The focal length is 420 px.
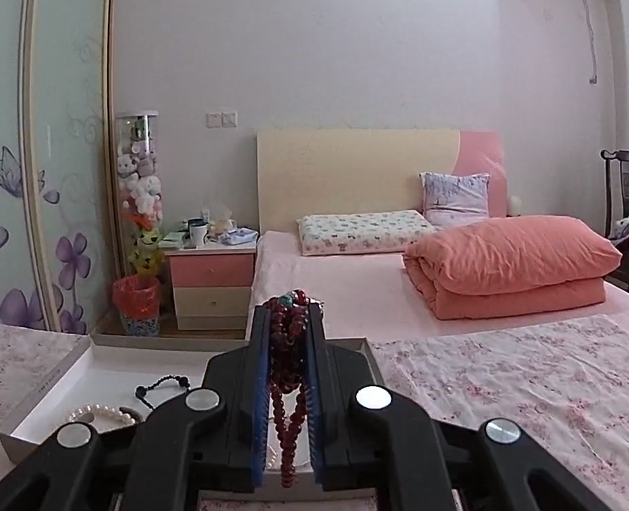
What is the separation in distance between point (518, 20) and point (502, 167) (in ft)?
3.32

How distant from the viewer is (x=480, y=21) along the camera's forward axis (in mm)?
2175

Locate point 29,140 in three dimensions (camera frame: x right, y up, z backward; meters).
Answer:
(-1.137, 0.434, -1.346)

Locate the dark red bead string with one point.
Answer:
[288, 381]

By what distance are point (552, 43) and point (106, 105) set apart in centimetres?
290.4

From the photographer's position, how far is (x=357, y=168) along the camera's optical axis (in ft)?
7.47

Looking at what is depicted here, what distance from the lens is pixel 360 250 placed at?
1921 mm

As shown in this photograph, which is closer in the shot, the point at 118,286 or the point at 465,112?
the point at 118,286

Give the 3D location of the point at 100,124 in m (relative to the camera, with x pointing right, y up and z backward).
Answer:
(-1.202, 0.717, -2.048)

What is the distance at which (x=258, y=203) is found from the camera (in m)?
2.27

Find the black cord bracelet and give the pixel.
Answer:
(163, 388)

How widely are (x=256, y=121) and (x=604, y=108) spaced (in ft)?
8.15

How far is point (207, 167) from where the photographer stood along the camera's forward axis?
228.5 centimetres

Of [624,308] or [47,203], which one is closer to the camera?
[624,308]

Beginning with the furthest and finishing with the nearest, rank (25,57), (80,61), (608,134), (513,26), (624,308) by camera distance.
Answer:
1. (608,134)
2. (513,26)
3. (80,61)
4. (25,57)
5. (624,308)

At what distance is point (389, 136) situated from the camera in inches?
88.87

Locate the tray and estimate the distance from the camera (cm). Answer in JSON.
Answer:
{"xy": [49, 391], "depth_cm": 34.0}

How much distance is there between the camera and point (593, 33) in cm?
223.1

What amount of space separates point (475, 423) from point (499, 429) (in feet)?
1.05

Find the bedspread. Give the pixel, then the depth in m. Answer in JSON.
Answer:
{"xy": [560, 417], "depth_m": 0.329}

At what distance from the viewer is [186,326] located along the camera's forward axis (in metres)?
2.14
